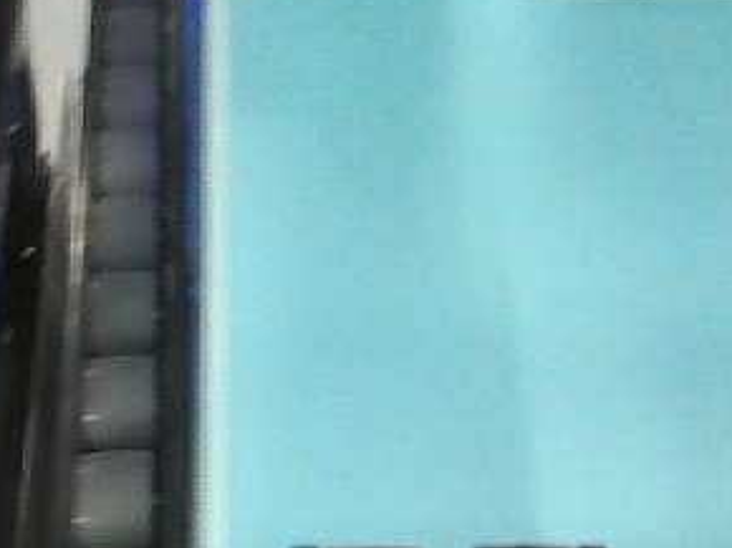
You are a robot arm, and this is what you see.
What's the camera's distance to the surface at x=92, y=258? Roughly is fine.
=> Roughly 0.40 m.
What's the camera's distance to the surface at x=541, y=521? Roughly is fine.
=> Roughly 0.32 m.
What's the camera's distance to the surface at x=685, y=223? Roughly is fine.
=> Roughly 0.37 m.
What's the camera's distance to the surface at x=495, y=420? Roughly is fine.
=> Roughly 0.33 m.
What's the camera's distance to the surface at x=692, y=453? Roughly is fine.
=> Roughly 0.33 m.
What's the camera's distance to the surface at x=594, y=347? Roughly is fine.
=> Roughly 0.34 m.
